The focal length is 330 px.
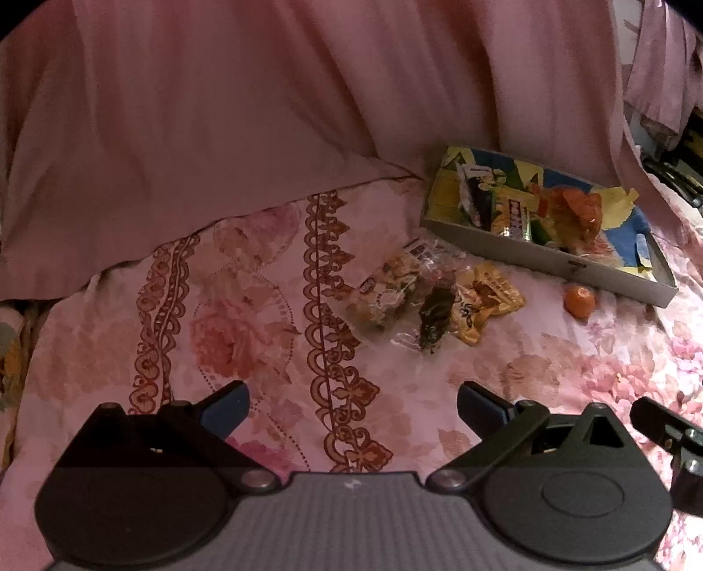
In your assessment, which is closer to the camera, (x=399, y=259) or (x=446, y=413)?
(x=446, y=413)

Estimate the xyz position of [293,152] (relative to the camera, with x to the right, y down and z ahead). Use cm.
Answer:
(-9.0, -22.7, 44.0)

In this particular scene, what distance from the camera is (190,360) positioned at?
0.802 feet

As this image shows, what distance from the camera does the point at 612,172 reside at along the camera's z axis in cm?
41.6

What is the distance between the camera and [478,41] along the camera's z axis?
34.9cm

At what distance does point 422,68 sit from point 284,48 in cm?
20.8

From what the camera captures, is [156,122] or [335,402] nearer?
[335,402]

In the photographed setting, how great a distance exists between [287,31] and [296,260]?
1.065ft

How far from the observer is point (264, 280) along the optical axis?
0.31 m

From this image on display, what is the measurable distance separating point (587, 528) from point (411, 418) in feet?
0.64

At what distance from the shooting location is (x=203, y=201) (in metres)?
0.37

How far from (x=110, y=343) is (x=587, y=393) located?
447mm

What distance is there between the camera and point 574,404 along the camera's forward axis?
221 millimetres

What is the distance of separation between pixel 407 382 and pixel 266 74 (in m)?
0.45

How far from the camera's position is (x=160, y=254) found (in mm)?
321

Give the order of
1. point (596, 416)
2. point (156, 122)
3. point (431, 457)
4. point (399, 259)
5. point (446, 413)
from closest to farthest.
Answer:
point (596, 416), point (431, 457), point (446, 413), point (399, 259), point (156, 122)

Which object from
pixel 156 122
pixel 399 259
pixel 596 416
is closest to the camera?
pixel 596 416

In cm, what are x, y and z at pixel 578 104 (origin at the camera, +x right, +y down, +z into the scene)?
(38.4, -34.3, 37.7)

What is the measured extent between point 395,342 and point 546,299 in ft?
0.57

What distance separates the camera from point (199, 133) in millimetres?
385

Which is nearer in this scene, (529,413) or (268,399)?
(529,413)

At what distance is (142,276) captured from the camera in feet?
1.00

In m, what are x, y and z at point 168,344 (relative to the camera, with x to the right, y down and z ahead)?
(-0.164, 0.034, 0.254)
